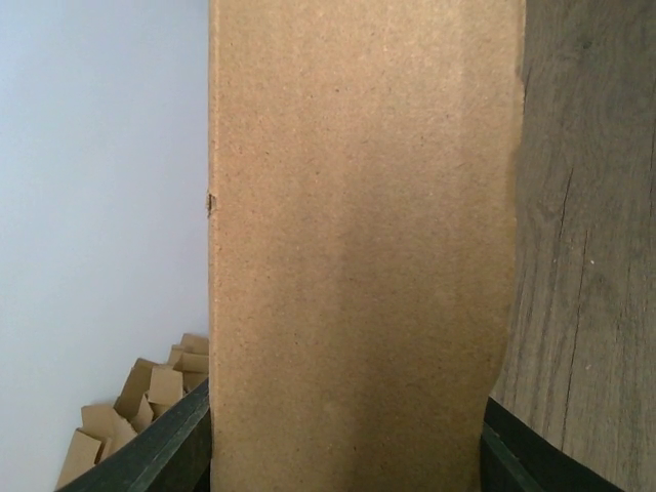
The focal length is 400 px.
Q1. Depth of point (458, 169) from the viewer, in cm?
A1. 6.5 cm.

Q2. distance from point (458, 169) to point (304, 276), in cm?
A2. 3.1 cm.

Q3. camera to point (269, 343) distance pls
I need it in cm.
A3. 7.0 cm.

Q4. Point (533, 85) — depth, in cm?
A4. 44.0 cm.

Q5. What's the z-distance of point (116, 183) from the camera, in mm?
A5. 596 mm.

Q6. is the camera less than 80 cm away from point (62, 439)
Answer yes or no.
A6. Yes.

